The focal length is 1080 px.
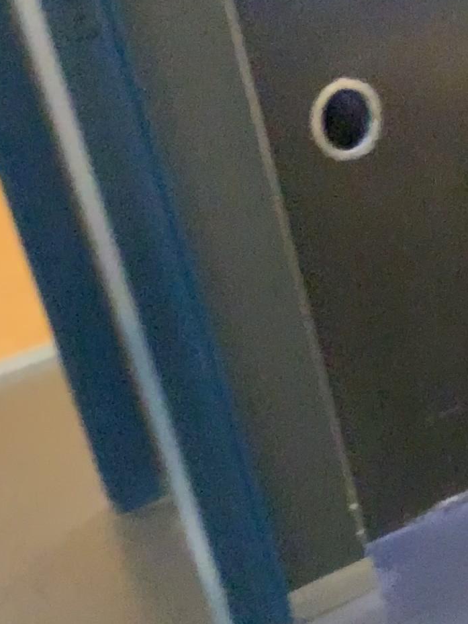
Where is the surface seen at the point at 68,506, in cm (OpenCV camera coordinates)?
(-57, 68, 372)

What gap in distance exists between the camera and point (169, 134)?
2.33 m

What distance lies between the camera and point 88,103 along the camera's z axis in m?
2.24

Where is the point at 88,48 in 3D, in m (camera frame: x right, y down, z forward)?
(-0.29, -0.52, 2.23)

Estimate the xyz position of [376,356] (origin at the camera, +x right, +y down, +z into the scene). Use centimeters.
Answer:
(37, 12, 284)

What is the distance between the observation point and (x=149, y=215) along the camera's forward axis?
233cm

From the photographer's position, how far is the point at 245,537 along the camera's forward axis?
2502 mm

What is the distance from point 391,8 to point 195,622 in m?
1.62

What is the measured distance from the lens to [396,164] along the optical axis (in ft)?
9.10

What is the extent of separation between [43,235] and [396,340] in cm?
118

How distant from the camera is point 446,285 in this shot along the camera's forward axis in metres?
2.88

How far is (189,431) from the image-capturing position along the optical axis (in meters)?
2.44

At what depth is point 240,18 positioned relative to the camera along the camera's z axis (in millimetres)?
2550

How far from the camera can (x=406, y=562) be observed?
2.72 meters
